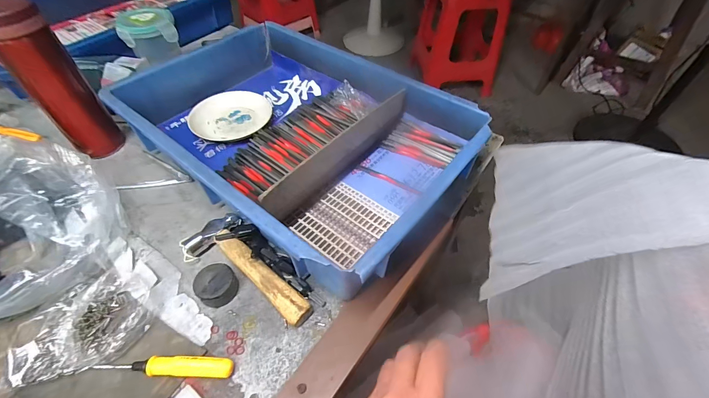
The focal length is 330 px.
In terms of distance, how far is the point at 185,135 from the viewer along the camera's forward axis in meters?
0.495

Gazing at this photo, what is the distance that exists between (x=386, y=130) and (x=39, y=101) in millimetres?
424

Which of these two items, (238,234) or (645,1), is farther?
(645,1)

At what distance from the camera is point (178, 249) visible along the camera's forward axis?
1.200ft

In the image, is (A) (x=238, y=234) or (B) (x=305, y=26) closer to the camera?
(A) (x=238, y=234)

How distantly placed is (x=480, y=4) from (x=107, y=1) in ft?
4.485

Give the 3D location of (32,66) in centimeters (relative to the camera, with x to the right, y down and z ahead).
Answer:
(-35.5, -14.7, 36.3)

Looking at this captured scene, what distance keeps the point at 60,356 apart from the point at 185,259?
0.124 meters

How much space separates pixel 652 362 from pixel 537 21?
2.198m

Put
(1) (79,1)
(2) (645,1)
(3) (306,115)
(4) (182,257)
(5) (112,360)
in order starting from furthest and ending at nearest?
1. (2) (645,1)
2. (1) (79,1)
3. (3) (306,115)
4. (4) (182,257)
5. (5) (112,360)

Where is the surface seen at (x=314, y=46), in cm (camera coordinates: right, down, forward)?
(-6.2, -24.0, 51.6)

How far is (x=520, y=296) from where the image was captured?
2.463 feet

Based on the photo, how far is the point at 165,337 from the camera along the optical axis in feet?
0.997

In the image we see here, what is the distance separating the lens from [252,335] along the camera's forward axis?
0.307 metres

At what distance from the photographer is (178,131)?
495 millimetres

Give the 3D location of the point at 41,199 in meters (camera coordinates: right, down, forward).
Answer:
(-0.342, 0.001, 0.360)

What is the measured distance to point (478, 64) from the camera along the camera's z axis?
1.581m

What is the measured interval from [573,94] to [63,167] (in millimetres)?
2110

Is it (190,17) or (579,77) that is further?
(579,77)

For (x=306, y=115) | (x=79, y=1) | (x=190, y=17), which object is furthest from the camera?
(x=79, y=1)

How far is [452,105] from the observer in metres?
0.422

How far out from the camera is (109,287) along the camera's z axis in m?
0.319

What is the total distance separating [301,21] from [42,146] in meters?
1.802
